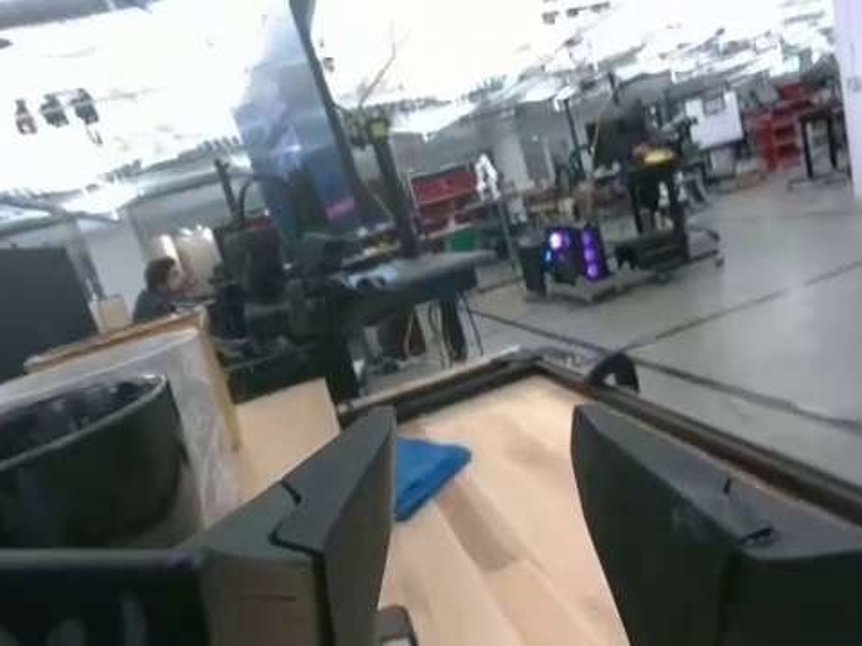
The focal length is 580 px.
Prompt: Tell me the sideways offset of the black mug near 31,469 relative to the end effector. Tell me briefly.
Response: Estimate: 0.107 meters to the left.

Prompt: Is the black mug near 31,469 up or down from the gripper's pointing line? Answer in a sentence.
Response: You'd move down.

